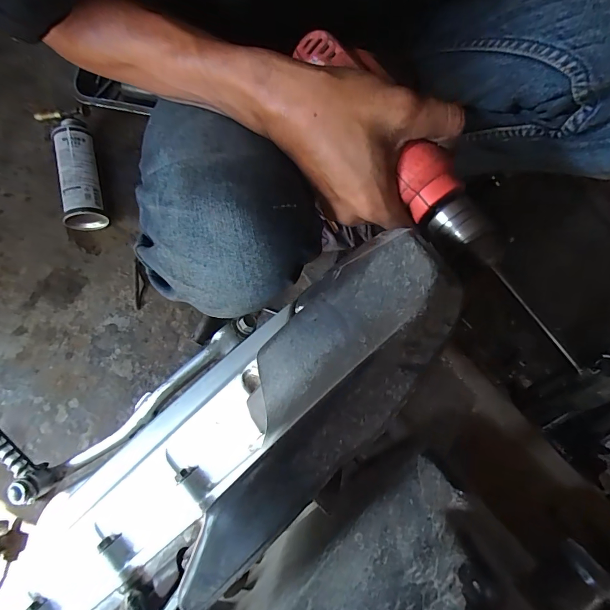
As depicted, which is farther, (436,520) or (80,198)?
(80,198)

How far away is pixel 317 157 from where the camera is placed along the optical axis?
9.58 inches

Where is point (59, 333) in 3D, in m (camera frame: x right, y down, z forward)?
(-0.403, 0.047, 0.629)

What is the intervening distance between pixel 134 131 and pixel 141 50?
0.559 meters

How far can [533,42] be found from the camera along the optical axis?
28.7cm

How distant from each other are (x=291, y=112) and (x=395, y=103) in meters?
0.062

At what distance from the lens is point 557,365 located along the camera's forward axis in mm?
260

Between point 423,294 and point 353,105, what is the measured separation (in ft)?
0.421

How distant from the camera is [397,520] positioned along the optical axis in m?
0.111

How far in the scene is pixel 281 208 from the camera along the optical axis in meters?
0.243

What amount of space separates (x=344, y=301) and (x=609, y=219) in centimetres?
33.8

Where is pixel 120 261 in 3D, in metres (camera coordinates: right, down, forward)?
(-0.320, -0.075, 0.664)

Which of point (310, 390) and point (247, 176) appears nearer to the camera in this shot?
point (310, 390)

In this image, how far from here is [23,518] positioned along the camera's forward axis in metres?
0.574

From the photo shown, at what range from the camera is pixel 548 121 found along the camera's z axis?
0.988 feet

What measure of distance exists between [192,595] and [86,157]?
703 mm

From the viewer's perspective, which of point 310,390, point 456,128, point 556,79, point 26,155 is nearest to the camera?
point 310,390

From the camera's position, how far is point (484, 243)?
237mm

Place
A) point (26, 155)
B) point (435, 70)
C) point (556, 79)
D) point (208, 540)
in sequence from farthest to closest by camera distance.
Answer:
point (26, 155), point (435, 70), point (556, 79), point (208, 540)

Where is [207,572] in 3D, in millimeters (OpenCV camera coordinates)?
(-25, 68, 98)

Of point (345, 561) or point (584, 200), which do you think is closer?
point (345, 561)

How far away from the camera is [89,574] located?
62.7cm

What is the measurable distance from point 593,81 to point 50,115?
2.619ft
